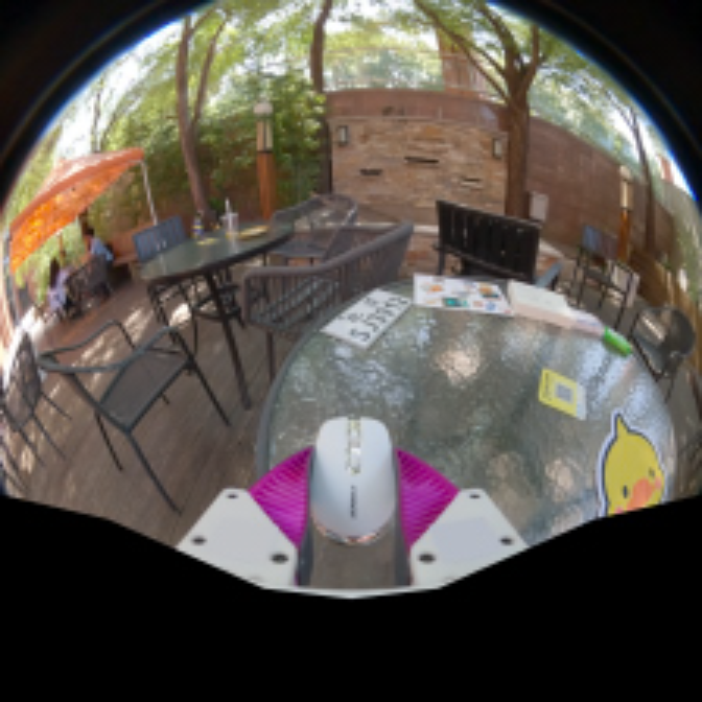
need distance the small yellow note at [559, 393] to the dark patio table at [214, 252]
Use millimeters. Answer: Roughly 1177 millimeters.
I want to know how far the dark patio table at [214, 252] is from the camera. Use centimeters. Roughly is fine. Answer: Roughly 97 centimeters.
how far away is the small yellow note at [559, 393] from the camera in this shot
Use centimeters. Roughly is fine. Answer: Roughly 31 centimeters.
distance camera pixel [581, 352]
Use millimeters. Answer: Roughly 384 millimeters.
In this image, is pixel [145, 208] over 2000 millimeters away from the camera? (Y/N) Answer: Y.
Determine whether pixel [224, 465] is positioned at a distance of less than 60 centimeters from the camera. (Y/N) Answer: N.
